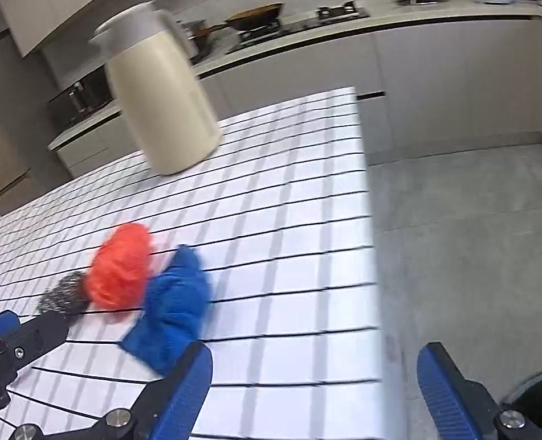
[request] Distance of the spot at (530,239) from the lens (mm)? Number only.
[reply] 1151
[request] Depth estimate for the spot at (30,177), please. Measure in mm. Number only.
[reply] 1973
[request] depth from camera for the spot at (118,393)
Measure in mm. Number only.
[reply] 249
[request] What's the depth of the spot at (459,431) in this frame (mm)? Number only.
[reply] 65
[request] What's the camera depth reading for the spot at (378,31) (mm)? Number only.
[reply] 1384
[request] Estimate the distance that separates the spot at (30,177) and the spot at (118,393). Measure in mm. Number only.
[reply] 2349
[request] is the spot at (335,238) behind the spot at (440,116) depth-wise
True or false?
[reply] false
